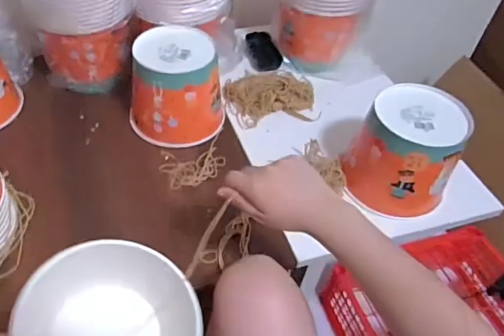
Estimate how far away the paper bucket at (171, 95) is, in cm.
72.6
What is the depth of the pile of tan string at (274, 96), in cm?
78.9
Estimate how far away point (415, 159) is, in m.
0.58
